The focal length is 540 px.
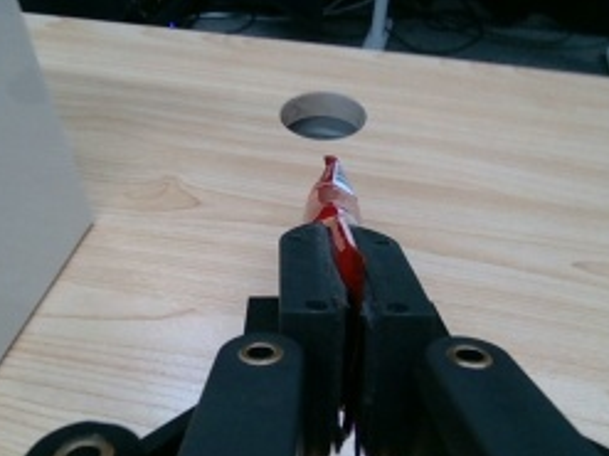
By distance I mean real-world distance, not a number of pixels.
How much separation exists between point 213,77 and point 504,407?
0.315 m

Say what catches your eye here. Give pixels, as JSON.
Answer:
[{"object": "red sachet", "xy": [336, 200]}]

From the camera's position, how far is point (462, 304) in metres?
0.220

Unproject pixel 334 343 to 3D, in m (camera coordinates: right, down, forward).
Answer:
(0.004, 0.017, 0.079)

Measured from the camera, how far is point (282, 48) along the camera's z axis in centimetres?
37.3

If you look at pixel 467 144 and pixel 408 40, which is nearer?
pixel 467 144

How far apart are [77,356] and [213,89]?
19.3cm

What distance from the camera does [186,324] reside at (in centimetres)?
21.0

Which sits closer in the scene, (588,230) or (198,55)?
(588,230)

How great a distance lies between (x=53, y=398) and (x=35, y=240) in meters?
0.062

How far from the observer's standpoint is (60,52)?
36.3 cm

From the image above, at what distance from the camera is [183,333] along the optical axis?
20.7 cm

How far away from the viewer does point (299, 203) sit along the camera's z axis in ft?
0.858

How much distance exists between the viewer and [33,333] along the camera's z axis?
204mm

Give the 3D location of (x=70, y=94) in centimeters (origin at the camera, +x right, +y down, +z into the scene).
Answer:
(-14.3, -8.1, 32.6)

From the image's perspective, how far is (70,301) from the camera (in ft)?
0.709

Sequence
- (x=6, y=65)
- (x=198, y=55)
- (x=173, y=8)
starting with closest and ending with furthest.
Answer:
1. (x=6, y=65)
2. (x=198, y=55)
3. (x=173, y=8)

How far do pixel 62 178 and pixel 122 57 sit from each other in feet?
0.561
